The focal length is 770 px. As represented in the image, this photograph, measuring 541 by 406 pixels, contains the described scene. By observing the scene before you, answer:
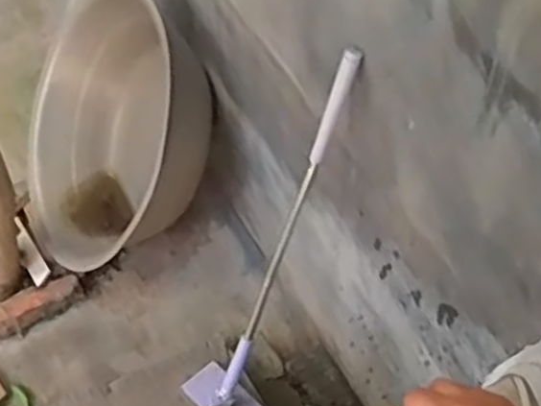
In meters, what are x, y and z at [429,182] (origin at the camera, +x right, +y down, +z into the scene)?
(0.215, -0.026, 1.039)

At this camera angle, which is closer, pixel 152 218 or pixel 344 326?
pixel 344 326

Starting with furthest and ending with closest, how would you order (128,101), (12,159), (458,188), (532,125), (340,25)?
(12,159) > (128,101) > (340,25) > (458,188) > (532,125)

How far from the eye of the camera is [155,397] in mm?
1489

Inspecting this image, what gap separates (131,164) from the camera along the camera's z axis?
6.745 feet

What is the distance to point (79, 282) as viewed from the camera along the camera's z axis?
1.89 m

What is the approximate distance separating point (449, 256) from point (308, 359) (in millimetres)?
729

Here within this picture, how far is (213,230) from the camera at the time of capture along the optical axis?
6.496 ft

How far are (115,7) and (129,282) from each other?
67.0 centimetres

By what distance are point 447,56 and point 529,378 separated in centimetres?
40.9

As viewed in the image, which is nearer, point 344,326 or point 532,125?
point 532,125

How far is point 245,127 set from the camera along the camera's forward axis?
1.68m

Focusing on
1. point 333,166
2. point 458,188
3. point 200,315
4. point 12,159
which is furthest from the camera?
point 12,159

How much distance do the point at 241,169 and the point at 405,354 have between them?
67.2 centimetres

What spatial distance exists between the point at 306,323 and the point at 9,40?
1528 mm

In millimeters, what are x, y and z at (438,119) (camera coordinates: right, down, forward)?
(210, -103, 964)

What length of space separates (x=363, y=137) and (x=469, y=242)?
253 millimetres

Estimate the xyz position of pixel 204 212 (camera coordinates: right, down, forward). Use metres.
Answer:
(-0.171, 0.027, 1.994)

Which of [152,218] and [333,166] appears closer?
[333,166]

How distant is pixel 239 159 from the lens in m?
1.79

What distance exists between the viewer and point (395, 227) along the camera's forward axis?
117.2cm

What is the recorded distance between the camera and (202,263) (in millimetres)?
1940

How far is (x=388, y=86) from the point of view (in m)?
1.05
